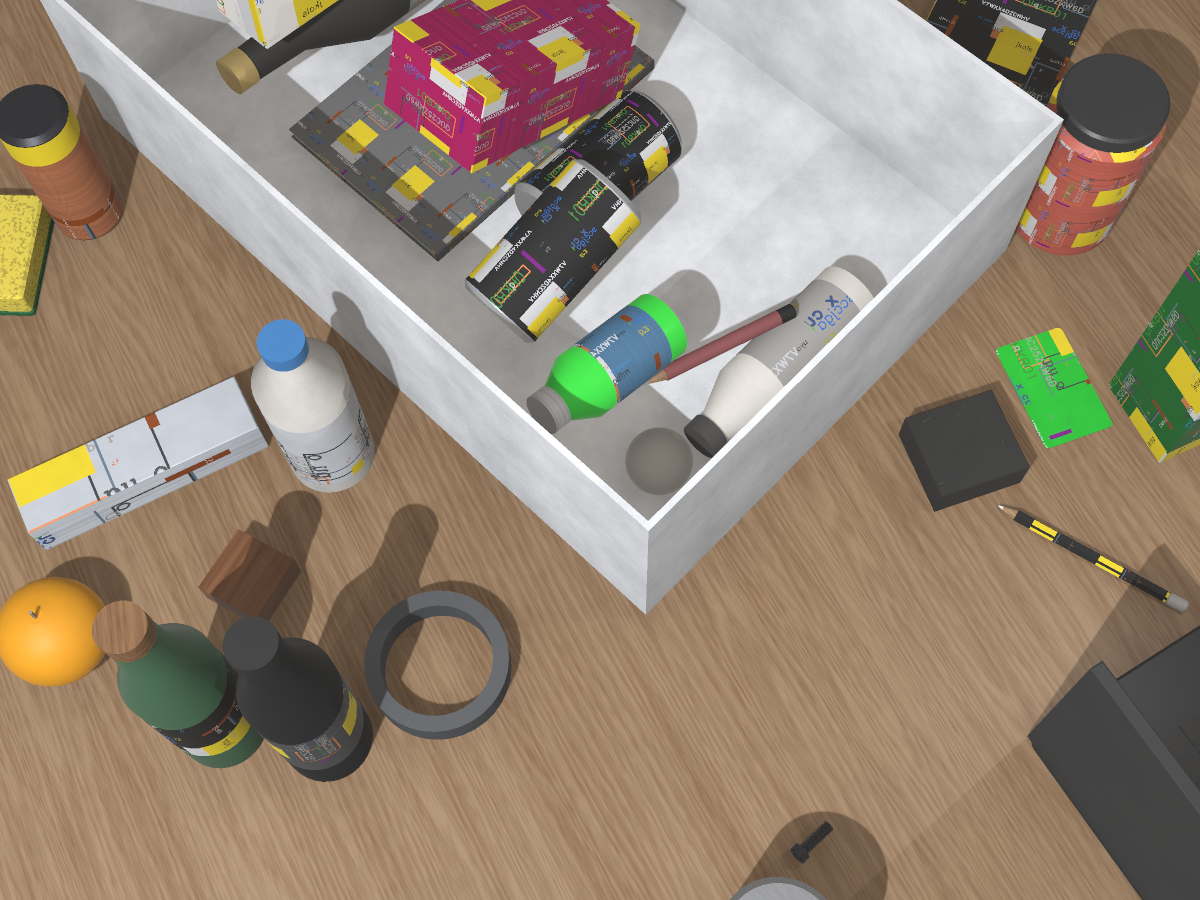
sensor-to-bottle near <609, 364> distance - 102.0cm
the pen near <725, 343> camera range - 107.5cm
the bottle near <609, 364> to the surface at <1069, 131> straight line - 35.4cm
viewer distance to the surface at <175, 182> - 120.4cm
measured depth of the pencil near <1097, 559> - 106.5cm
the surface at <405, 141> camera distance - 120.3cm
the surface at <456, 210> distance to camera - 117.8cm
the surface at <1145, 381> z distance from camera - 107.2cm
